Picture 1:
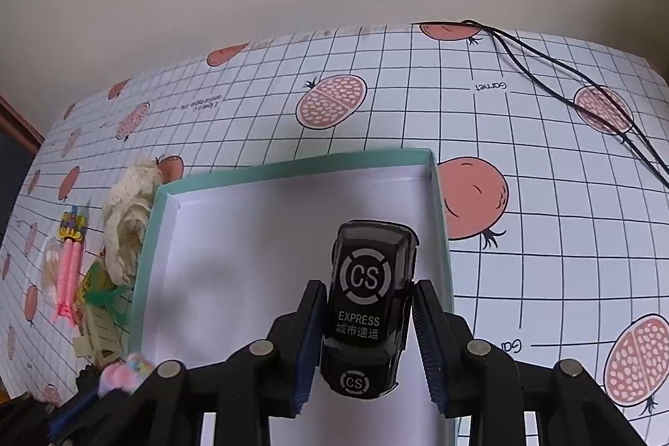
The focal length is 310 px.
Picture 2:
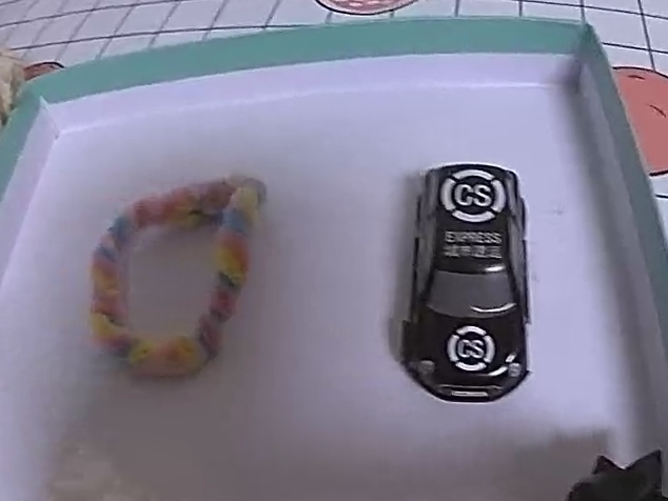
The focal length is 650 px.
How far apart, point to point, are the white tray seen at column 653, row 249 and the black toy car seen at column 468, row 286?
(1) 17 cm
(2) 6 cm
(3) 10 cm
2
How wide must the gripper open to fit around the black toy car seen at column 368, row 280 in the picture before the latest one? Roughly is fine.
3 cm.
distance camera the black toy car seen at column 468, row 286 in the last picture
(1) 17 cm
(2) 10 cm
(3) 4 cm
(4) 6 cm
1
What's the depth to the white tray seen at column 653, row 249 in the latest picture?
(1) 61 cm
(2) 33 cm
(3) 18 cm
3
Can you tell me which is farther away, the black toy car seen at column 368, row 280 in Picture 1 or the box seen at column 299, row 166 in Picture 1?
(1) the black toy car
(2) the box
2
